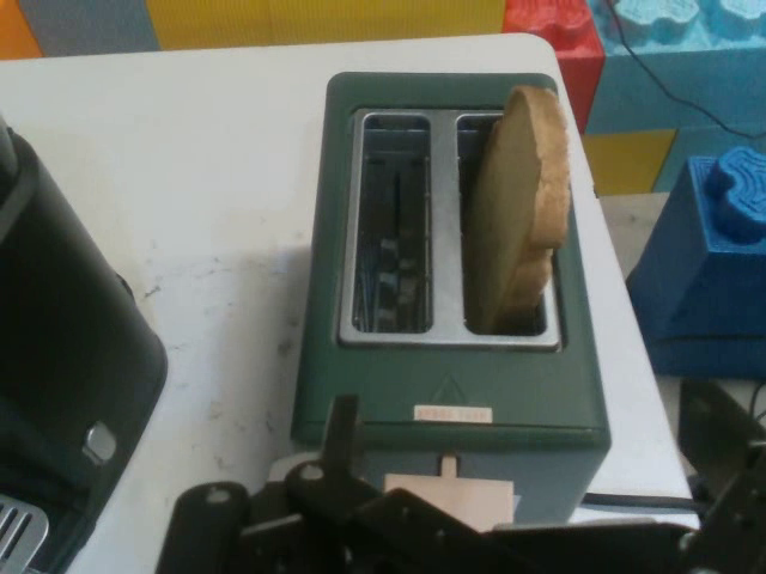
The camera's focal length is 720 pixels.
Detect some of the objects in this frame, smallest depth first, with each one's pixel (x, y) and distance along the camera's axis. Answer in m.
1. bread slice: [518, 207]; 0.313 m
2. black coffee machine: [83, 374]; 0.375 m
3. green toaster: [387, 327]; 0.404 m
4. yellow plastic block: [17, 41]; 0.869 m
5. blue plastic block: [697, 289]; 0.891 m
6. blue plastic block: [61, 28]; 0.904 m
7. red plastic block: [569, 25]; 1.014 m
8. light blue plastic block: [711, 54]; 1.037 m
9. light blue plastic block: [704, 141]; 1.183 m
10. yellow plastic block: [631, 163]; 1.214 m

